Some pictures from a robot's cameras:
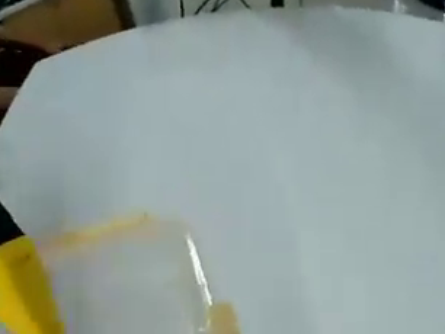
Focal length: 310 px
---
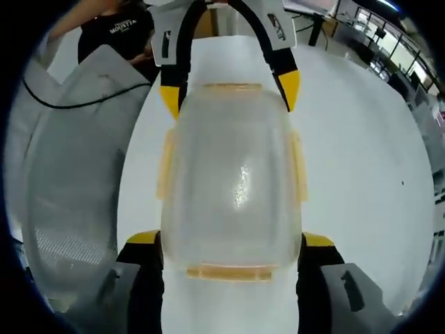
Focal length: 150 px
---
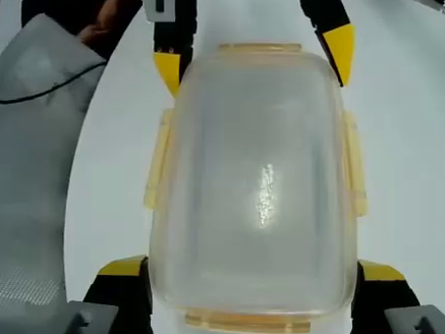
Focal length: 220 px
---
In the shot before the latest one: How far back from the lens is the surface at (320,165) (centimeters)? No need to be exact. Approximately 18 cm.
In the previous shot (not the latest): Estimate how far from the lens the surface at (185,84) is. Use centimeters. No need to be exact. 13 cm, roughly.
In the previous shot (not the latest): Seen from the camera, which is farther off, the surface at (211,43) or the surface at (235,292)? I think the surface at (211,43).
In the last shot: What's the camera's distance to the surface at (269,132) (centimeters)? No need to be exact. Approximately 13 cm.
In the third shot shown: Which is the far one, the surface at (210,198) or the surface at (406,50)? The surface at (406,50) is more distant.
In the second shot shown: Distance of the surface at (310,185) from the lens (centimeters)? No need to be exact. Estimated at 17 cm.
